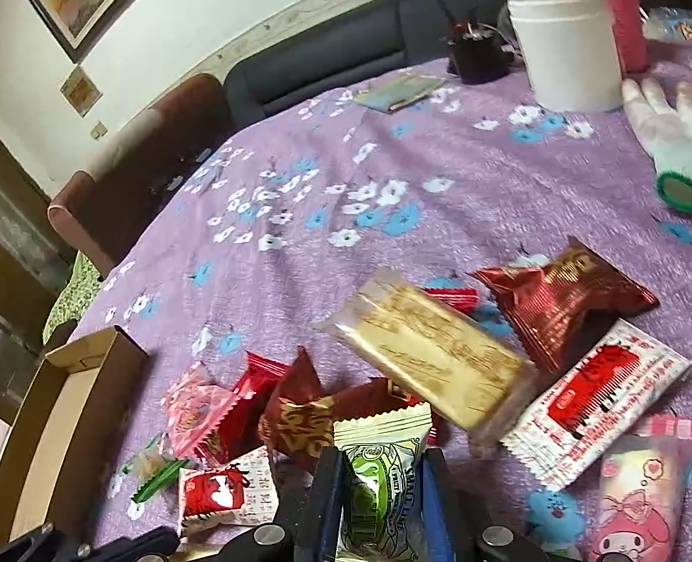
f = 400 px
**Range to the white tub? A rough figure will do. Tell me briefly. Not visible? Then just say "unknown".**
Maybe 223 millimetres.

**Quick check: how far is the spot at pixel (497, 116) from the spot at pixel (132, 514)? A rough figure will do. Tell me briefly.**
About 402 millimetres.

